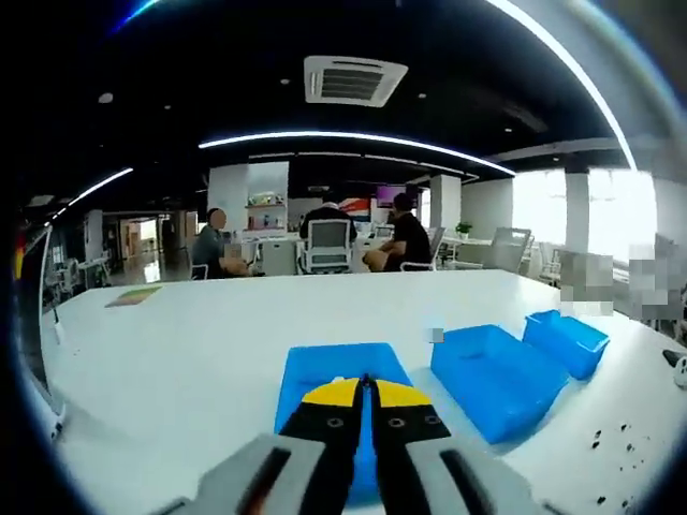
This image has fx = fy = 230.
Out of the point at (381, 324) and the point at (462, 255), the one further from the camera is the point at (462, 255).
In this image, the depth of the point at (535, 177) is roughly 3.46 m.
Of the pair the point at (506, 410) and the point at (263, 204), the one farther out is the point at (263, 204).
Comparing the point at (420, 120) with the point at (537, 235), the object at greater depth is the point at (537, 235).
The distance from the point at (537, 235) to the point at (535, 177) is 1.31 m.
